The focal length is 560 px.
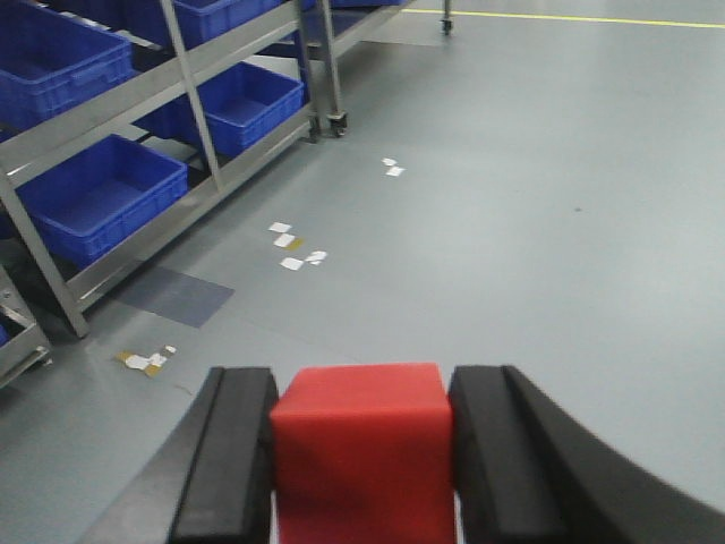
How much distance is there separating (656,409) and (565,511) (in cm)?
128.3

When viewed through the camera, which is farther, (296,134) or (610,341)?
(296,134)

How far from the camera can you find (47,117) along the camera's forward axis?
53.83 inches

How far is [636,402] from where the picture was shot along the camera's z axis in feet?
3.95

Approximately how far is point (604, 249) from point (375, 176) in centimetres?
86.6

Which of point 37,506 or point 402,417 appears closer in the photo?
point 402,417

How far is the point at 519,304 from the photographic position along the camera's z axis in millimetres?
1481

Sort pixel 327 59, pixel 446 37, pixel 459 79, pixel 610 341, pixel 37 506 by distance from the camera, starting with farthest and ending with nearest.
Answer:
pixel 446 37 > pixel 459 79 > pixel 327 59 > pixel 610 341 > pixel 37 506

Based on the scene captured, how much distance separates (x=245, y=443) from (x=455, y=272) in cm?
155.0

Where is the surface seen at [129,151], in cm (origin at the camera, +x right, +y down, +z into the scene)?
(-75.8, -33.2, 185.0)

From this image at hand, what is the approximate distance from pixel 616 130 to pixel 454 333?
123.0 cm

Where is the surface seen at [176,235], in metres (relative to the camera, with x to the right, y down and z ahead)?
(-0.602, -0.058, 1.827)

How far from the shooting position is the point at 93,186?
1.84 m

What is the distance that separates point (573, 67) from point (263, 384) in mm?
2943

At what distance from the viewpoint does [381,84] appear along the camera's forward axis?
286.9 centimetres

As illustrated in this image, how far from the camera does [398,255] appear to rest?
171.9 cm

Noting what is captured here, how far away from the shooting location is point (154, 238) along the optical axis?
5.730 ft

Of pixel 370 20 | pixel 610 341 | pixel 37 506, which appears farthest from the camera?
pixel 370 20

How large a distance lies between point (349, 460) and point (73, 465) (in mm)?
1397

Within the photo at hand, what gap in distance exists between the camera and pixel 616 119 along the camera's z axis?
7.329 feet

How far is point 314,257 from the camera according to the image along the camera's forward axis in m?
1.77

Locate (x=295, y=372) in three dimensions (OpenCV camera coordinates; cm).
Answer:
(-16.7, 29.4, 139.4)

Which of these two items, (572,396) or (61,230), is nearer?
(572,396)
